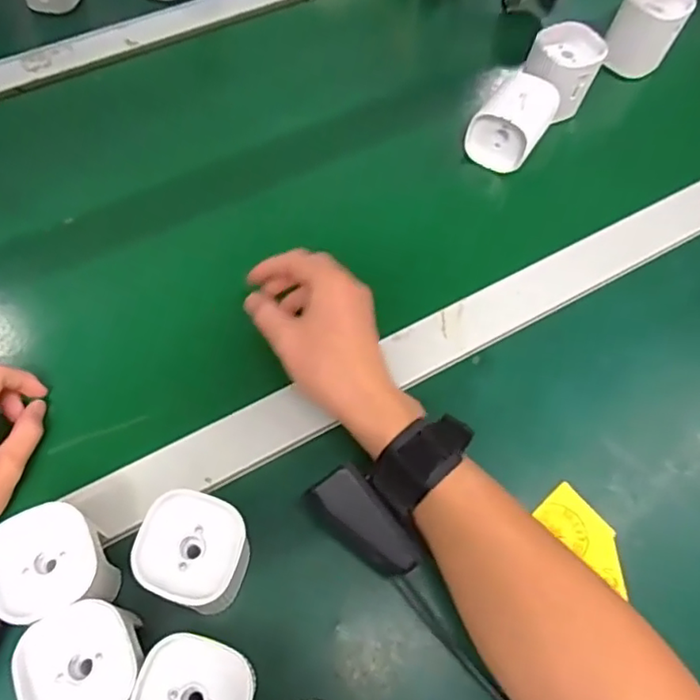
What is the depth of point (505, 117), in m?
0.486
